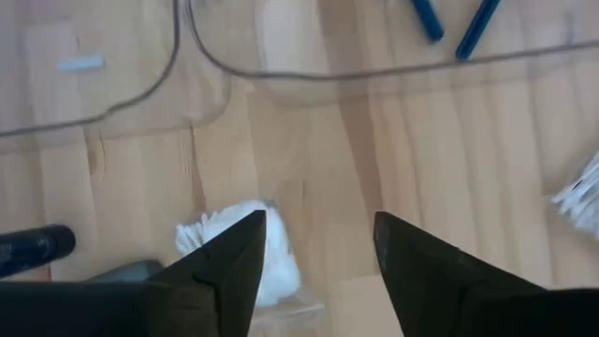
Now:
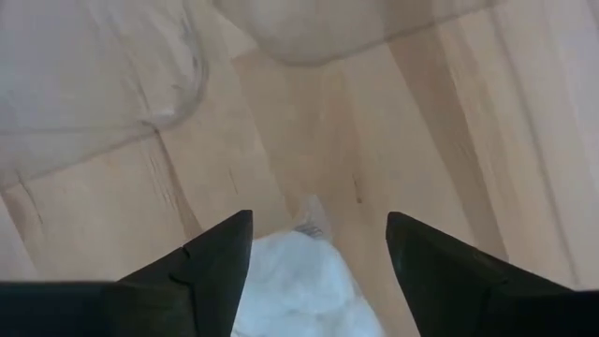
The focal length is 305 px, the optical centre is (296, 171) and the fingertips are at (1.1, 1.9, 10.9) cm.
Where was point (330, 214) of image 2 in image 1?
[284, 197]
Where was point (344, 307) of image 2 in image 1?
[279, 255]
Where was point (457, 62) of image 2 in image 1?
[376, 122]
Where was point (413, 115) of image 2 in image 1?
[345, 148]
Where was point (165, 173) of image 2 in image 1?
[189, 154]
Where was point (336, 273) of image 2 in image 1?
[277, 231]
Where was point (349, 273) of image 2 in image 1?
[286, 236]
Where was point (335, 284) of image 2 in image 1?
[275, 239]
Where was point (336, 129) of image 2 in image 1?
[298, 148]
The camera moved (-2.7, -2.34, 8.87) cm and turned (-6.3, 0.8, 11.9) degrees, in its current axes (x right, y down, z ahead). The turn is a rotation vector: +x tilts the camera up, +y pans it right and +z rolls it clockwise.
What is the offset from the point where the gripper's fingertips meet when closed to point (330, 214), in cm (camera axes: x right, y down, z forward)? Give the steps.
In image 1: (284, 197)
Lens distortion: small
Corrected for the turn = (284, 197) rotated by (6.3, -0.8, -11.9) degrees = (282, 166)
Disparity in x = 282 - 330 = -48 px
Pixels from centre = 282 - 296 = -14 px
Depth = (focal length * move right - pixels from centre * move ahead) / disparity = (305 * (-2.7) - (-14) * 8.87) / (-48) = (-823.5 - (-124.18)) / (-48) = -699.32 / (-48) = 14.6 cm
Right of the camera = (x - centre x) * depth / focal length = (330 - 296) * 14.6 / 305 = 1.6 cm
Down from the camera = (y - centre y) * depth / focal length = (214 - 171) * 14.6 / 305 = 2.1 cm
Offset = (right, down, depth) - fingertips = (1.6, 2.1, 14.6) - (1.1, 1.9, 10.9) = (0.5, 0.2, 3.7) cm
Between the fingers? no
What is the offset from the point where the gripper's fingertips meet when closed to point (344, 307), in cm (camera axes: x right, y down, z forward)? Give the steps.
In image 1: (279, 255)
Lens distortion: small
Corrected for the turn = (279, 255) rotated by (6.3, -0.8, -11.9) degrees = (289, 222)
Disparity in y = 222 - 307 = -85 px
Pixels from centre = 222 - 171 = 51 px
Depth = (focal length * move down - pixels from centre * move ahead) / disparity = (305 * (-2.34) - 51 * 8.87) / (-85) = (-713.7 - 452.37) / (-85) = -1166.07 / (-85) = 13.7 cm
Right of the camera = (x - centre x) * depth / focal length = (344 - 296) * 13.7 / 305 = 2.2 cm
Down from the camera = (y - centre y) * depth / focal length = (307 - 171) * 13.7 / 305 = 6.1 cm
Offset = (right, down, depth) - fingertips = (2.2, 6.1, 13.7) - (1.1, 1.9, 10.9) = (1.1, 4.2, 2.8) cm
Between the fingers? no
